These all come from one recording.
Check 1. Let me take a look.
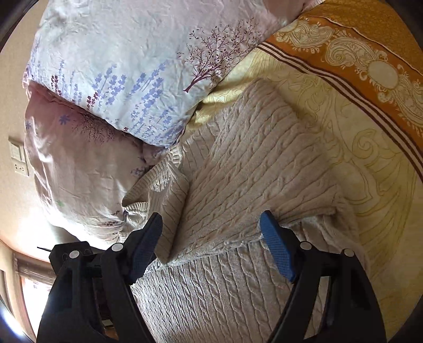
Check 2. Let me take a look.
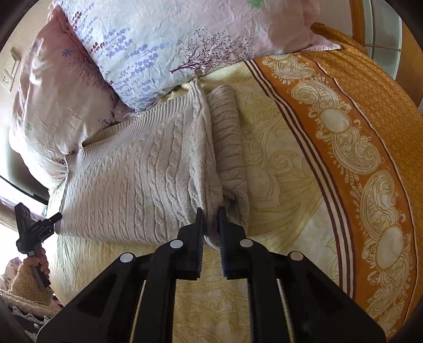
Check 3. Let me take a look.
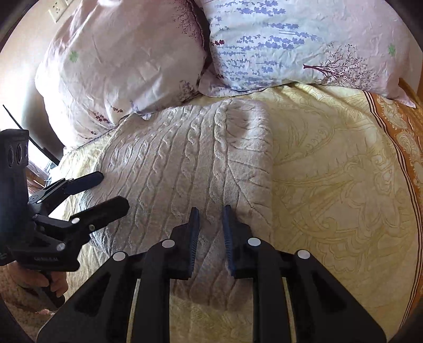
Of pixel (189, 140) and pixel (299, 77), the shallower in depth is pixel (189, 140).
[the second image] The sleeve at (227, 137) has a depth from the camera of 0.160 metres.
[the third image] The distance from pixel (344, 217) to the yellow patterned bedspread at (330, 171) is 0.051 metres.
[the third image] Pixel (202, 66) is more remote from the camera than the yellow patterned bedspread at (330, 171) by 0.104 metres.
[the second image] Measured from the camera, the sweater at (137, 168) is 0.201 metres away.
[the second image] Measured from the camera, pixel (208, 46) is 0.184 metres away.
